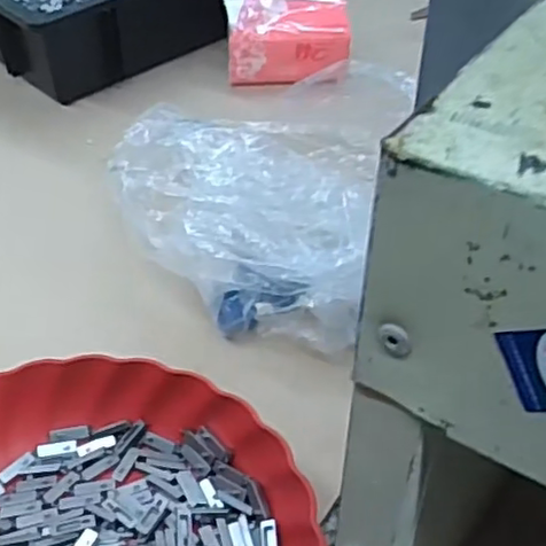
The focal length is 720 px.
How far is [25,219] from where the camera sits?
59.6 cm

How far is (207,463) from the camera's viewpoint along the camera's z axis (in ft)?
1.294

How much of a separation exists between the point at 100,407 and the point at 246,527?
114 millimetres

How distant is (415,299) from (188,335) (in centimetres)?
33.4

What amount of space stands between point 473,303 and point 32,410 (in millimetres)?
329

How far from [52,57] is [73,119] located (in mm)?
58

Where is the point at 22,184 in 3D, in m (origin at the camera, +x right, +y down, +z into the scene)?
(-0.221, -0.078, 0.634)

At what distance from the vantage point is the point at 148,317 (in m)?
0.492

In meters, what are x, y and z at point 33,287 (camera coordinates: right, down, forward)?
(-0.180, 0.011, 0.532)

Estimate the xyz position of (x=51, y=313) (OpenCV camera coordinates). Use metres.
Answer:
(-0.160, 0.029, 0.510)

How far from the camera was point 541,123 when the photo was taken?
0.142 meters

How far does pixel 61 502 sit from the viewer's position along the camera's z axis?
380mm

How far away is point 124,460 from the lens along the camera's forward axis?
403 millimetres

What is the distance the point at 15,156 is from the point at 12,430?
1.097 feet

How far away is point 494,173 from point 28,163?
1.936 feet

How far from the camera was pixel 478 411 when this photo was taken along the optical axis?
0.525 ft

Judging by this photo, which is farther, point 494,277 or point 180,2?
point 180,2

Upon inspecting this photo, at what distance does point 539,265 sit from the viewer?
0.437 feet

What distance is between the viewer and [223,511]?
1.233 feet
